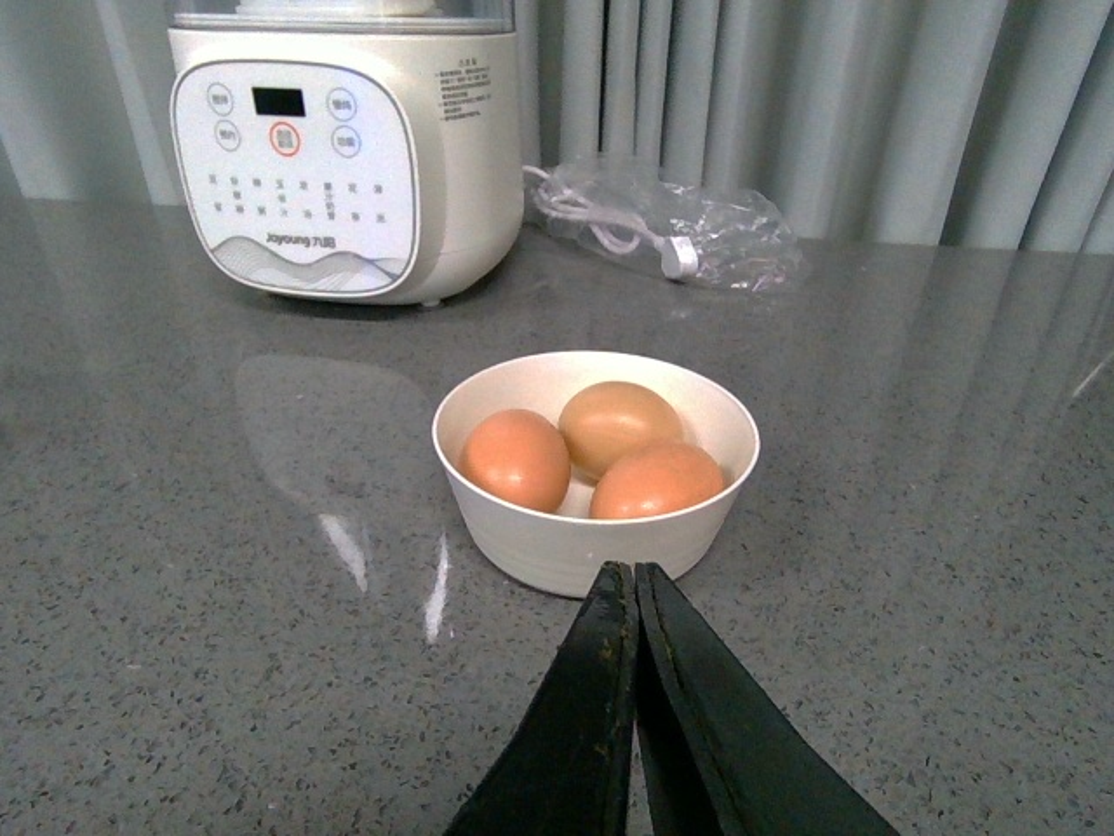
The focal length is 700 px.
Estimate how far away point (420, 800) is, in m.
0.18
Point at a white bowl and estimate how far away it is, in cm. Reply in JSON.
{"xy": [554, 552], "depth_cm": 21.7}
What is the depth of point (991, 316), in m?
0.48
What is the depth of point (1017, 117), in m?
0.59
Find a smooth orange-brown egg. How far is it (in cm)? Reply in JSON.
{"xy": [664, 478], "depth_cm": 23.1}
